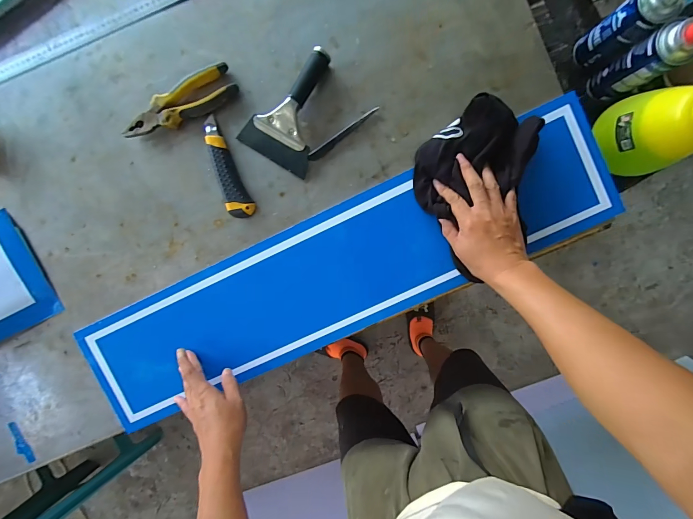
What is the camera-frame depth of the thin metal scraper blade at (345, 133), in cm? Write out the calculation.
Opposite edges: (308, 159), (379, 109)
Physical span parallel to the image plane: about 13.8 cm
Span in the image = sqrt((379 - 308)^2 + (159 - 109)^2) = 87 px
Focal length: about 340 px
Depth = focal length * physical span / span in the image = 340 * 13.8 / 87 = 53.9 cm
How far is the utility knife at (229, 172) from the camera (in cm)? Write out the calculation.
Opposite edges: (204, 121), (249, 217)
Physical span parallel to the image plane: about 16.9 cm
Span in the image = sqrt((249 - 204)^2 + (217 - 121)^2) = 106 px
Depth = focal length * physical span / span in the image = 340 * 16.9 / 106 = 54.2 cm
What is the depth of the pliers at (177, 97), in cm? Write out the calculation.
Opposite edges: (123, 136), (231, 82)
Physical span parallel to the image plane: about 19.0 cm
Span in the image = sqrt((231 - 123)^2 + (136 - 82)^2) = 121 px
Depth = focal length * physical span / span in the image = 340 * 19.0 / 121 = 53.4 cm
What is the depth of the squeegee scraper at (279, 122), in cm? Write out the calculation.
Opposite edges: (326, 52), (263, 156)
Physical span parallel to the image plane: about 18.7 cm
Span in the image = sqrt((326 - 263)^2 + (156 - 52)^2) = 122 px
Depth = focal length * physical span / span in the image = 340 * 18.7 / 122 = 52.1 cm
